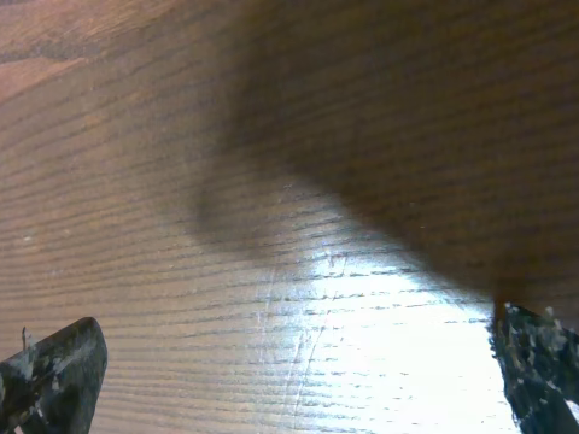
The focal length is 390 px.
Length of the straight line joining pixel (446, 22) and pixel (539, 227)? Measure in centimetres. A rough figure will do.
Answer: Around 5 cm, point to point.
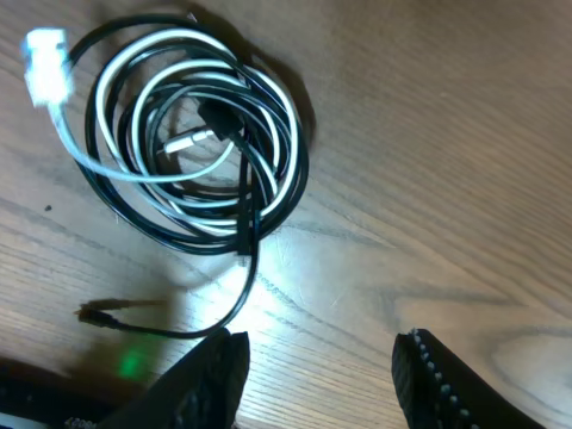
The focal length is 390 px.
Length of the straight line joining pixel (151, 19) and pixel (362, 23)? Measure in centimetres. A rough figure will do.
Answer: Around 11 cm, point to point.
